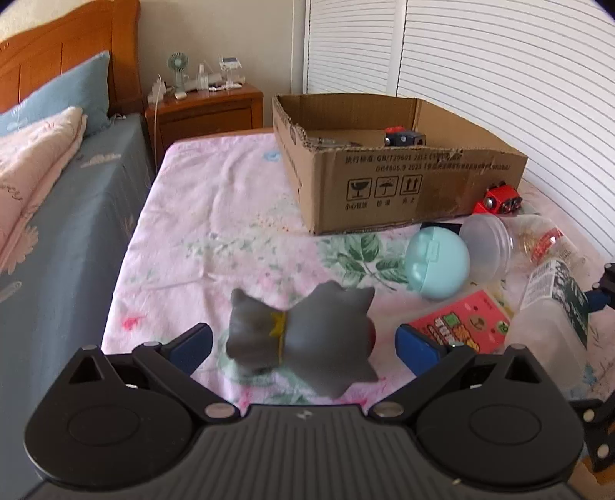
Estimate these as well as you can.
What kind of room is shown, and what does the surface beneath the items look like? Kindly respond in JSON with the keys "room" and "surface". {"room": "bedroom", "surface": "pale pink with a floral pattern"}
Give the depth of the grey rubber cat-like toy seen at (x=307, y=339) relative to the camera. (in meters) 0.124 metres
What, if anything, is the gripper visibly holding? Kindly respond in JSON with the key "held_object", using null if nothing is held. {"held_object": null}
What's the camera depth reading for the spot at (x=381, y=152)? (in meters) 0.196 metres
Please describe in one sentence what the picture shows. A grey, angular object with a yellow stripe lies between the two open fingers of a black gripper on a floral-patterned surface, with an open cardboard box and several small colourful items behind it and part of a bed to the left.
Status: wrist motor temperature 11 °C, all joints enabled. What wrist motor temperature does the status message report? The reported wrist motor temperature is 11 °C.
